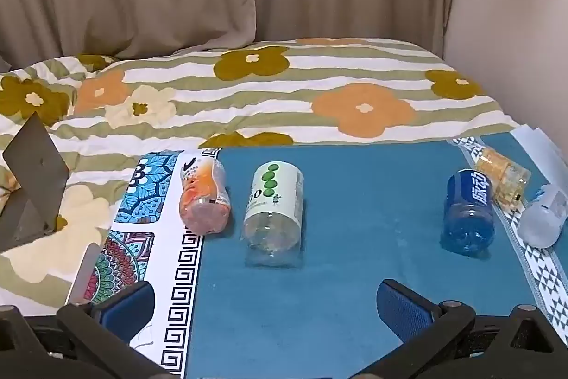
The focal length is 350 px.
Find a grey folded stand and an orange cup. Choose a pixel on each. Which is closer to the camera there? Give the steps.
Grey folded stand: at (26, 188), depth ≈ 59.9 cm
Orange cup: at (204, 196), depth ≈ 37.9 cm
Depths: 37.9 < 59.9
Closer: orange cup
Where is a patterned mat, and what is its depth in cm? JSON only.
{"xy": [160, 236], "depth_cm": 41.8}
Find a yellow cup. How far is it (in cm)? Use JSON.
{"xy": [501, 172], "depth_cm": 38.1}
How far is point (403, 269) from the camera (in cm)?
35.9
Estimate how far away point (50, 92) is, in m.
1.117
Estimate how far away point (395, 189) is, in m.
0.447
